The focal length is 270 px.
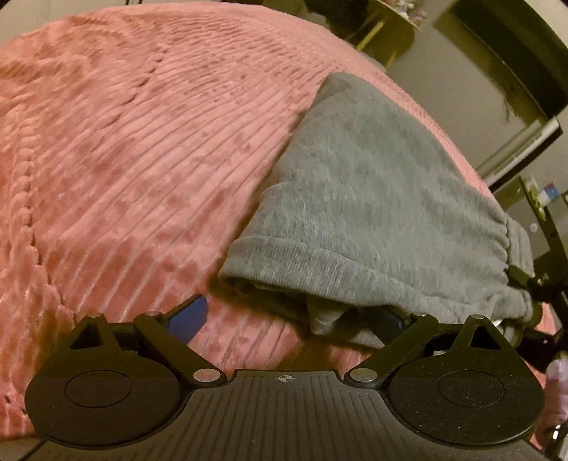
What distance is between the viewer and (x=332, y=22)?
133.8 cm

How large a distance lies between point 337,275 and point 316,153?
0.090 meters

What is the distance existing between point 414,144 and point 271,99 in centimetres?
17.6

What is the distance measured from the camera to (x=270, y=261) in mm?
128

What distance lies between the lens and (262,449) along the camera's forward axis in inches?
1.49

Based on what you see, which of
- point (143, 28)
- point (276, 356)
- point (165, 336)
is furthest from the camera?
point (143, 28)

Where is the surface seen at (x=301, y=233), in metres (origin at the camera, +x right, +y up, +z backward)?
(0.008, -0.001, -0.134)

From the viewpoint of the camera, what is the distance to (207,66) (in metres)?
0.272

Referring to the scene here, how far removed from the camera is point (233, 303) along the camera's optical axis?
162mm

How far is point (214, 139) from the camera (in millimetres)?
223

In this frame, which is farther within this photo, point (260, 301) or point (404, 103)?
point (404, 103)

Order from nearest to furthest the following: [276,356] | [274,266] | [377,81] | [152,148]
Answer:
1. [274,266]
2. [276,356]
3. [152,148]
4. [377,81]

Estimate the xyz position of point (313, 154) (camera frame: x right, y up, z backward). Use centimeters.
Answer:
(1.9, 5.3, -17.5)

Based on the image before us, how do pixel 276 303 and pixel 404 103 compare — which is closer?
pixel 276 303

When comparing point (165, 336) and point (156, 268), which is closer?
point (165, 336)

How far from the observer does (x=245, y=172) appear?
22.0cm

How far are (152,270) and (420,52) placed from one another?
2025 mm

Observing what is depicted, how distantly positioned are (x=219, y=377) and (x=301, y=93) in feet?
1.135

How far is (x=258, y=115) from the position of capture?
10.44 inches

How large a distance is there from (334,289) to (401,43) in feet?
6.426

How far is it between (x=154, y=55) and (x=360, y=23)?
177.4cm

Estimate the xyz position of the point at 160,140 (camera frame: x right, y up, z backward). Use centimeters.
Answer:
(-10.6, 7.6, -19.7)

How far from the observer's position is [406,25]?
1.221m
